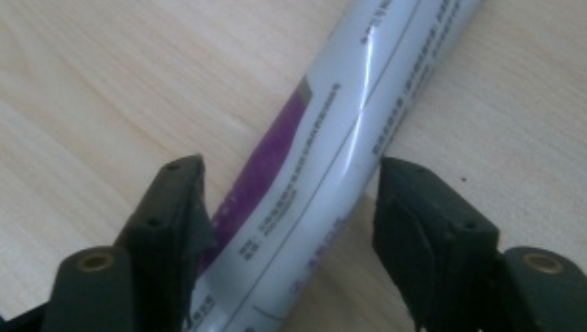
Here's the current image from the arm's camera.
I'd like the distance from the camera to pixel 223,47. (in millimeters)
139
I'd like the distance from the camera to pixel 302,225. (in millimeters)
110
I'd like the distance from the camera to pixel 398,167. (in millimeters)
93
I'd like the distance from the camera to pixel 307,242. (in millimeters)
110
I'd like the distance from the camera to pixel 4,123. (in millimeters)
138
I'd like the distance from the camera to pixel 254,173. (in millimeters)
118
